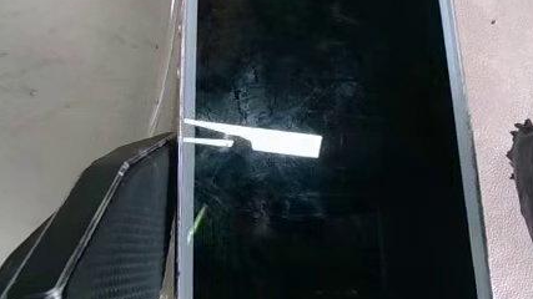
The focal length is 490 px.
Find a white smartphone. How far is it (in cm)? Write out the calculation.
Pixel: (332, 284)
Edge pixels: (180, 150), (472, 150)
Span in the image = 472 - 180 = 292 px
Actual span ≈ 5.6 cm
Distance from the camera = focal length · actual span / span in the image = 490 · 5.6 / 292 = 9.4 cm
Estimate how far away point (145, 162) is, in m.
0.084
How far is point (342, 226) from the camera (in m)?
0.089
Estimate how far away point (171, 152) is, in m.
0.095
